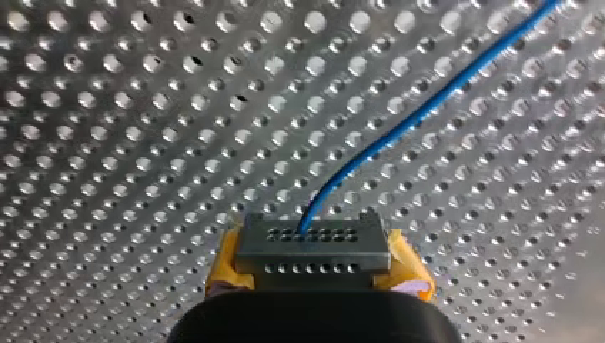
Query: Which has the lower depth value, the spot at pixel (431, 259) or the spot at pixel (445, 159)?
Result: Should be the spot at pixel (445, 159).
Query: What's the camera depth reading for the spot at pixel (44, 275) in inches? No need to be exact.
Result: About 13 inches from the camera.
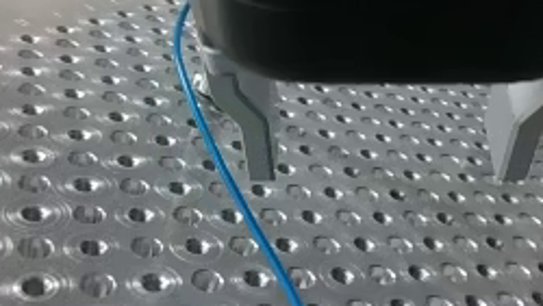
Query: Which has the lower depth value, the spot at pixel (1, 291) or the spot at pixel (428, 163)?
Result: Should be the spot at pixel (1, 291).
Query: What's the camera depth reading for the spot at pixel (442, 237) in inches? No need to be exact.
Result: About 9 inches from the camera.
